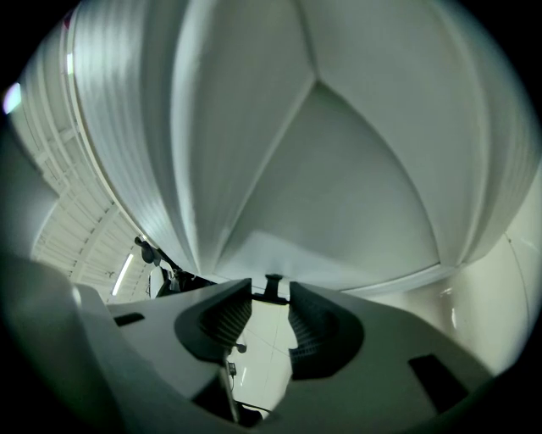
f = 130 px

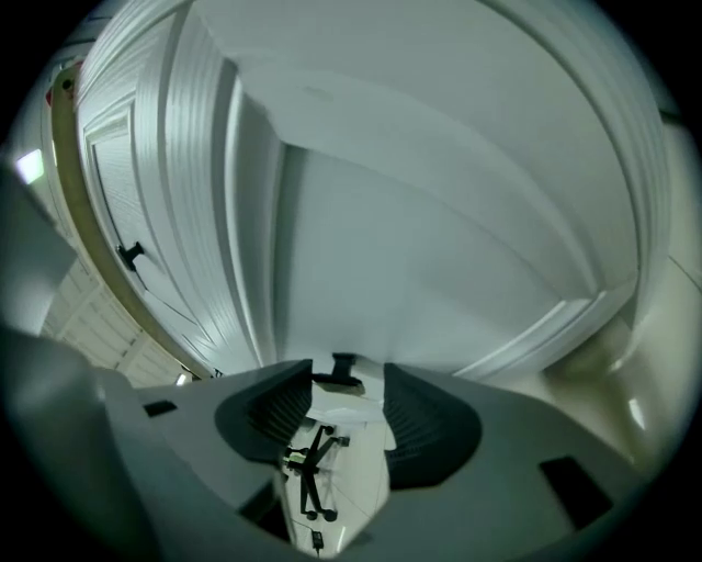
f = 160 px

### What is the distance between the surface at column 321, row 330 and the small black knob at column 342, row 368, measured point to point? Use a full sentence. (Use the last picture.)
A straight line from the surface at column 321, row 330 to the small black knob at column 342, row 368 would be 2.9 cm long.

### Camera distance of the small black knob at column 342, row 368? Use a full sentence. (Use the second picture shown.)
From where the picture was taken, the small black knob at column 342, row 368 is about 10.0 cm away.

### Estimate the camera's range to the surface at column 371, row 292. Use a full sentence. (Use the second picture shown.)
The distance between the lens and the surface at column 371, row 292 is 7.8 cm.

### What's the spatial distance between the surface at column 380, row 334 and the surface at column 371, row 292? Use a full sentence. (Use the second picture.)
The estimated distance from the surface at column 371, row 292 to the surface at column 380, row 334 is 2.8 cm.

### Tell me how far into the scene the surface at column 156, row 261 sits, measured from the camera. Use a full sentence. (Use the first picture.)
By my estimate, the surface at column 156, row 261 is 90.9 cm from the camera.

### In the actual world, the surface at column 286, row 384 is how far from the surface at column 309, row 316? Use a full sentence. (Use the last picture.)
The segment joining the surface at column 286, row 384 and the surface at column 309, row 316 has a length of 3.9 cm.

